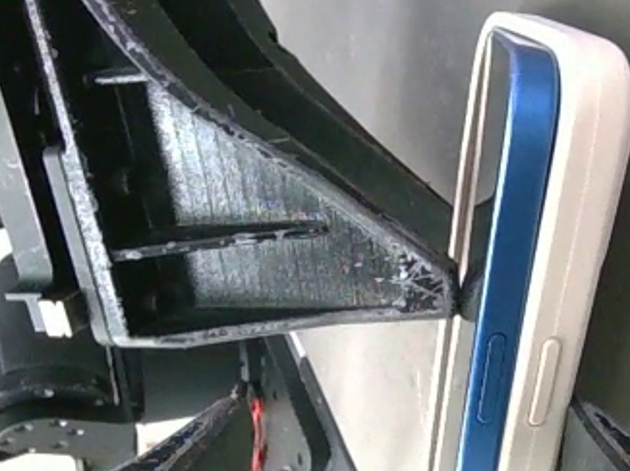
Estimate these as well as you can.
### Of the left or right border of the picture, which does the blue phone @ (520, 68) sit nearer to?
Right

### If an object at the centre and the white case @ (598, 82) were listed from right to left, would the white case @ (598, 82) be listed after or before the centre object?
Before

